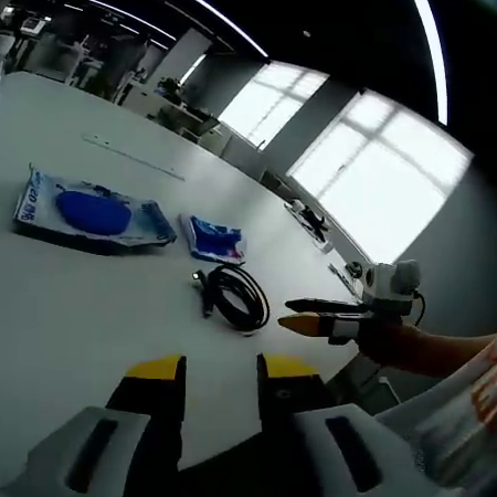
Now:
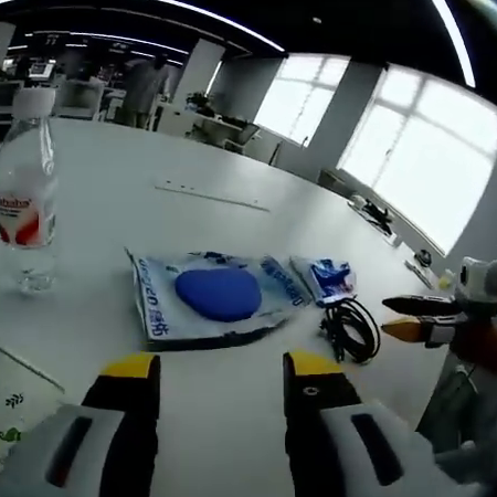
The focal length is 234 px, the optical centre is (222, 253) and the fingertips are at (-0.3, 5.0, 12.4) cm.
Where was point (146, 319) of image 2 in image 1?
[21, 207]
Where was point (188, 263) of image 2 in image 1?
[77, 188]
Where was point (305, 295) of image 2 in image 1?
[173, 235]
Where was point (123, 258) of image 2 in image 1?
[28, 175]
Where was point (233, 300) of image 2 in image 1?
[100, 220]
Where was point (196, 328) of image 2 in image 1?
[56, 225]
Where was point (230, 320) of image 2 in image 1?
[89, 231]
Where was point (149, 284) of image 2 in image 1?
[36, 187]
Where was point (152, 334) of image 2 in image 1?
[20, 217]
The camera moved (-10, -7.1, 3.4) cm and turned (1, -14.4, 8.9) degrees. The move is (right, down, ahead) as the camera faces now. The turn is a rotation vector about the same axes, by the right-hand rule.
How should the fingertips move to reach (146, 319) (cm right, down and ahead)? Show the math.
Match in image 1: (21, 207)
Lens distortion: too large to triangulate
Estimated depth ≈ 18.8 cm
Right of the camera ≈ -6.5 cm
Down from the camera ≈ 5.7 cm
Offset = (right, down, depth) - fingertips = (-6.5, 5.7, 18.8) - (-0.3, 5.0, 12.4) = (-6.2, 0.7, 6.4) cm
Between the fingers? no
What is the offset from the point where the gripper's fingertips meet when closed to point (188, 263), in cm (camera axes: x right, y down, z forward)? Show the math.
Match in image 1: (77, 188)
Lens distortion: too large to triangulate
Estimated depth ≈ 28.1 cm
Right of the camera = (x - centre x) * depth / focal length = (188 - 222) * 28.1 / 234 = -4.1 cm
Down from the camera = (y - centre y) * depth / focal length = (263 - 253) * 28.1 / 234 = 1.2 cm
Offset = (right, down, depth) - fingertips = (-4.1, 1.2, 28.1) - (-0.3, 5.0, 12.4) = (-3.8, -3.8, 15.7) cm
Between the fingers? no
